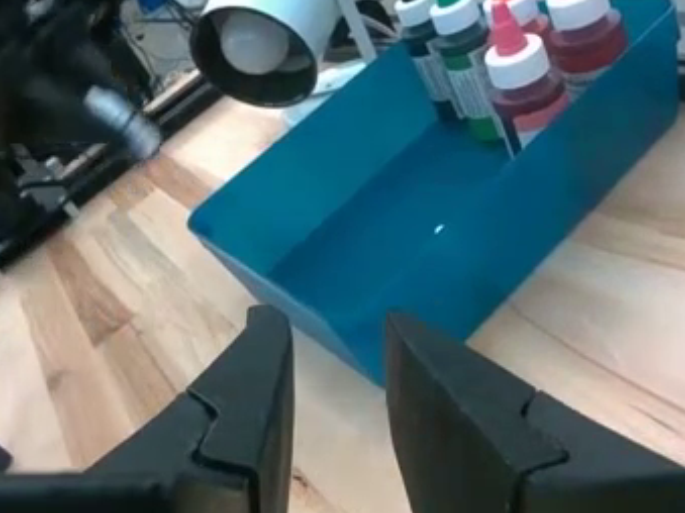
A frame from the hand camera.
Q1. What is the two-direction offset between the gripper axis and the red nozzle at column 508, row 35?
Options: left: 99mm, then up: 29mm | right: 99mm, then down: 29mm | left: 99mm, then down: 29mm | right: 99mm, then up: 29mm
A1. right: 99mm, then up: 29mm

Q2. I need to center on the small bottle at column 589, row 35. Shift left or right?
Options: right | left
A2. right

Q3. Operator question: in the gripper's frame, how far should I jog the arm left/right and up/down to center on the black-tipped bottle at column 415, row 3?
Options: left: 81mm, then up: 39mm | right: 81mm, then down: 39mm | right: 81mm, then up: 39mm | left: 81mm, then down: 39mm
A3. right: 81mm, then up: 39mm

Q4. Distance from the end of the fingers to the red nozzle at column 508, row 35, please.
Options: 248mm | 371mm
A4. 248mm

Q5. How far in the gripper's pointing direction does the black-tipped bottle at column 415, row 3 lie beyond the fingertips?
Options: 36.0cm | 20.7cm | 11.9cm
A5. 36.0cm

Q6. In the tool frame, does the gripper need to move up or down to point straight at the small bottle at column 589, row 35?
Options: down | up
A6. up

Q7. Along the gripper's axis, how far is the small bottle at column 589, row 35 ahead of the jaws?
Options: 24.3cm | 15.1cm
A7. 24.3cm

